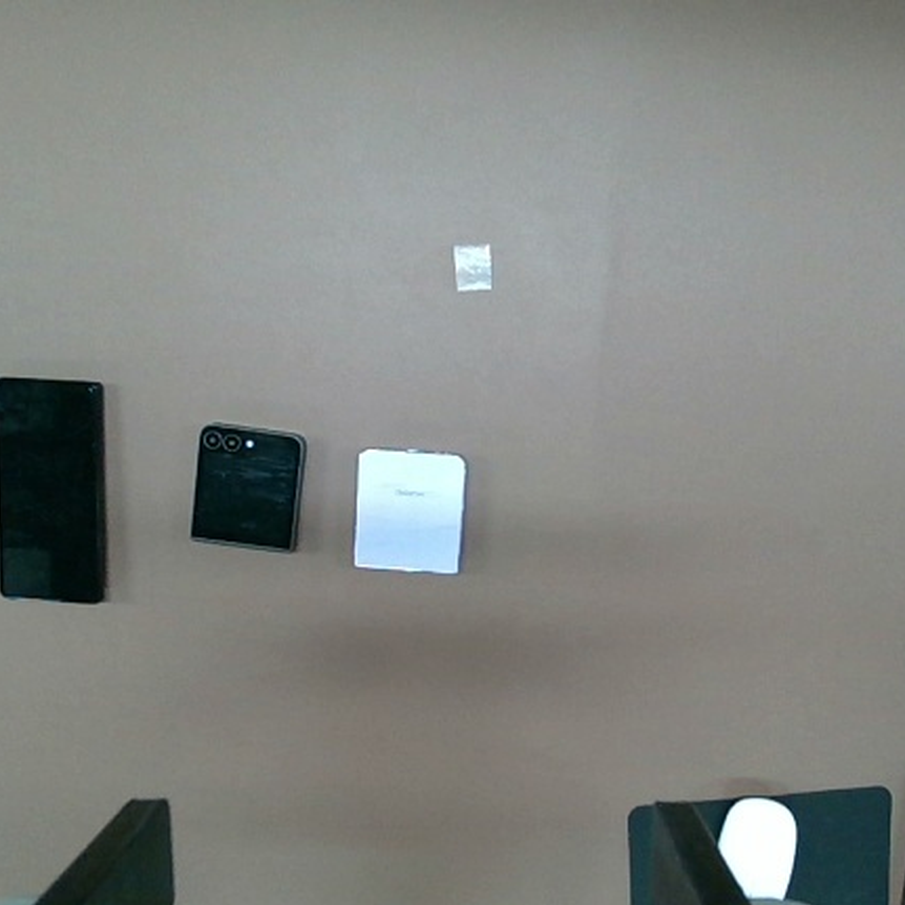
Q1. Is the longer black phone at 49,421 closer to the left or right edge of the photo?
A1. Left

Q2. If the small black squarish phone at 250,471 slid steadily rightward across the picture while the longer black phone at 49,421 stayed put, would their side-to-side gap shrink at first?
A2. No

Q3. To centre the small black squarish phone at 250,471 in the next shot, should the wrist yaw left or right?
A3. Left

